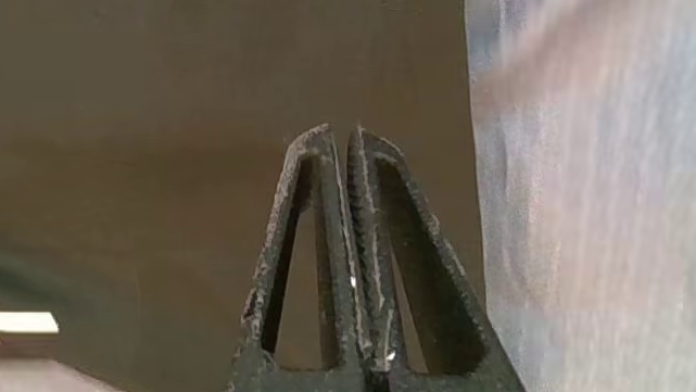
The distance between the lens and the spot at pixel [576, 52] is 0.18 meters.
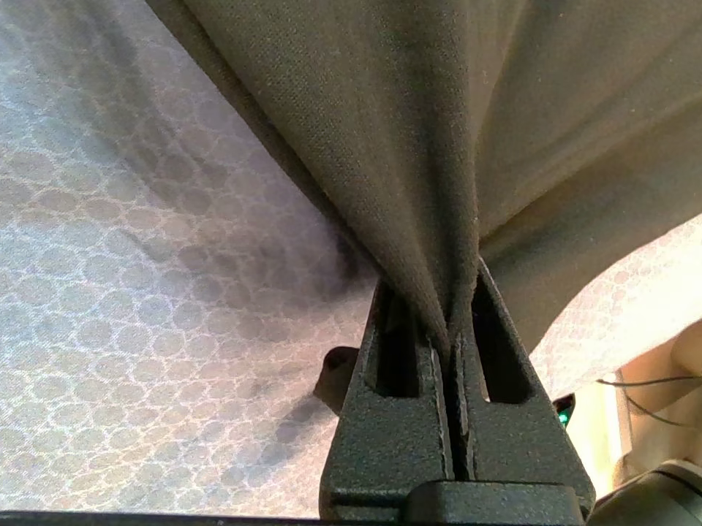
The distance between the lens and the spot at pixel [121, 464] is 0.13 meters.
